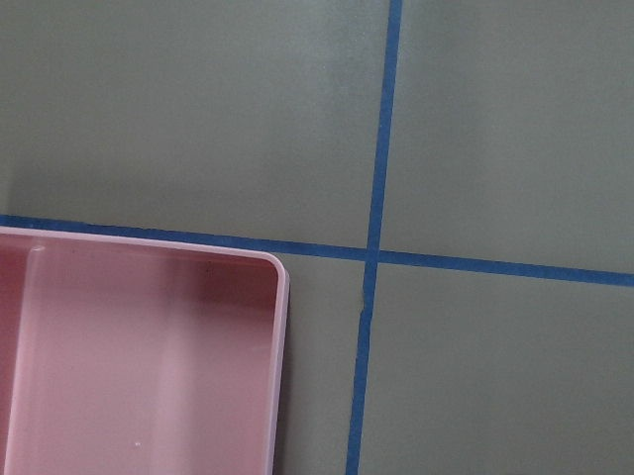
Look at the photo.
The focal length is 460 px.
**Question:** What's the range from the camera to the spot at pixel (232, 280)?
(a) 0.379 m
(b) 0.229 m
**Answer:** a

**Question:** depth from camera for the spot at pixel (539, 306)
(a) 0.170 m
(b) 0.079 m
(c) 0.368 m
(d) 0.036 m
**Answer:** c

**Question:** Please tell me the depth of the spot at pixel (35, 199) as seen from the camera.
(a) 0.117 m
(b) 0.215 m
(c) 0.393 m
(d) 0.720 m
**Answer:** c

**Question:** What is the distance between the camera and the spot at pixel (370, 72)?
(a) 0.044 m
(b) 0.384 m
(c) 0.187 m
(d) 0.091 m
**Answer:** b

**Question:** Please estimate how far the spot at pixel (222, 239) lies from the spot at pixel (302, 142).
(a) 0.064 m
(b) 0.174 m
(c) 0.106 m
**Answer:** c

